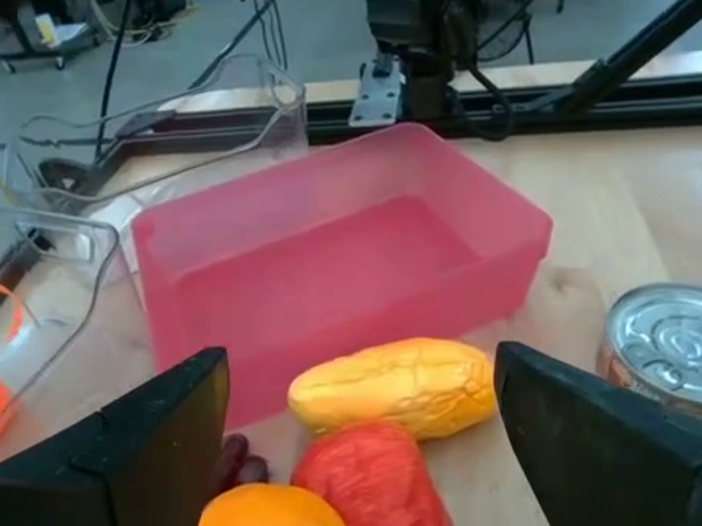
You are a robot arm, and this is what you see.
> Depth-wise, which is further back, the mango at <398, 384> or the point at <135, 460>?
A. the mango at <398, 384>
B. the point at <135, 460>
A
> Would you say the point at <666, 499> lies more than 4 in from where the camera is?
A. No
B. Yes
A
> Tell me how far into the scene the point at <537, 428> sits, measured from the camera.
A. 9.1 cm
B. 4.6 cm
A
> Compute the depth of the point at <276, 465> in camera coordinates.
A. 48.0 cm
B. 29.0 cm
B
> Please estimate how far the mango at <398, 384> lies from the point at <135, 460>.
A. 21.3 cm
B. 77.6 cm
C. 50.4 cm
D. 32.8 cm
A
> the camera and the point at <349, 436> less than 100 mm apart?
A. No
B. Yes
A
